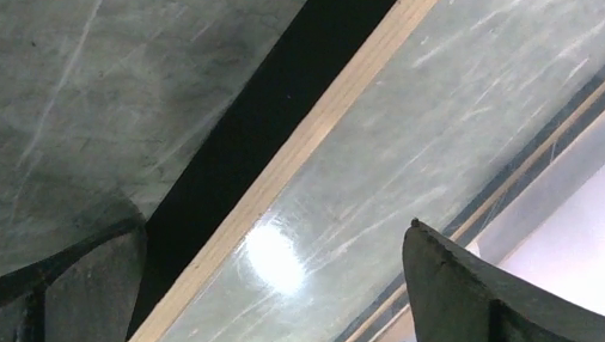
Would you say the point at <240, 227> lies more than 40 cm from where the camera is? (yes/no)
No.
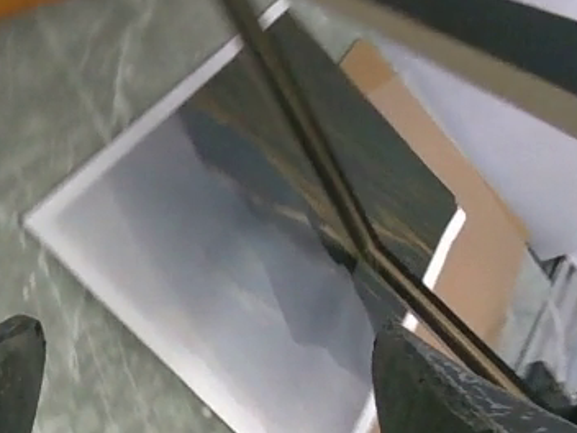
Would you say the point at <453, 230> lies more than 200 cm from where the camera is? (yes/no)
No.
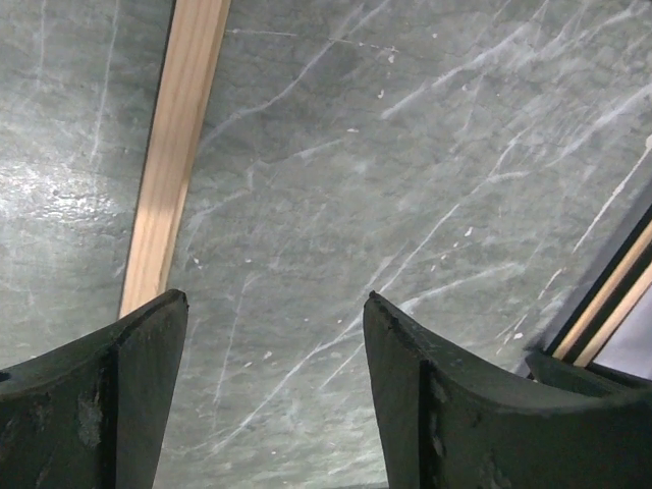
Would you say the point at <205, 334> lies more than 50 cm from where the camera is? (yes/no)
No.
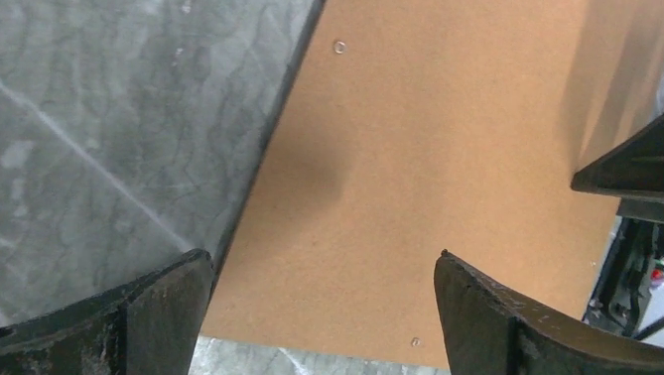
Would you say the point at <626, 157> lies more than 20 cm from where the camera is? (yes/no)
Yes.
